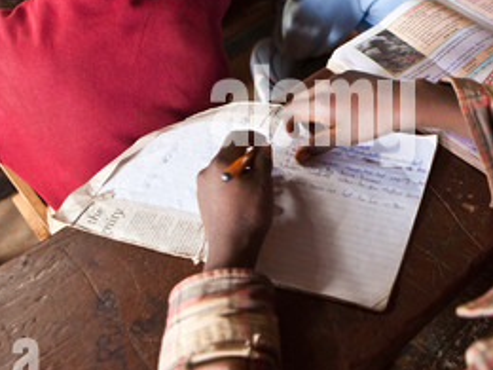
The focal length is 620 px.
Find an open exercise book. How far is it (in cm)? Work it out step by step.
Position in the image: (310, 202)
Edges: (82, 186), (412, 217)
Apparent span = √((412 − 82)² + (217 − 186)²) = 331 px
True span ≈ 29.6 cm
Depth = focal length × true span / apparent span = 620 × 29.6 / 331 = 55.4 cm
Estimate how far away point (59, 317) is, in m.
0.484
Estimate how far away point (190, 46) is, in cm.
71.1
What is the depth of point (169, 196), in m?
0.571
